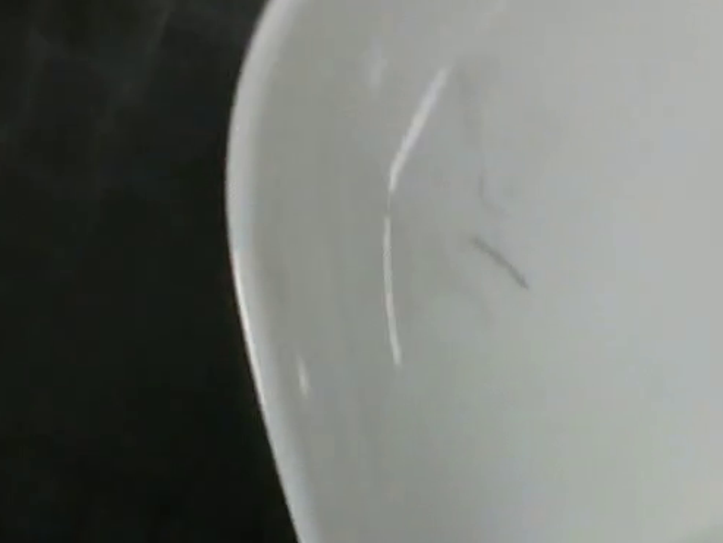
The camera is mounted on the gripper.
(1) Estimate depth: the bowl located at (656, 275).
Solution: 15.5 centimetres
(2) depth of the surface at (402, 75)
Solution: 14.7 centimetres
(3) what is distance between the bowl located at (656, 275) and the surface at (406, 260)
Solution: 3.0 centimetres
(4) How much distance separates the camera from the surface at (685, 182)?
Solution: 15.4 centimetres
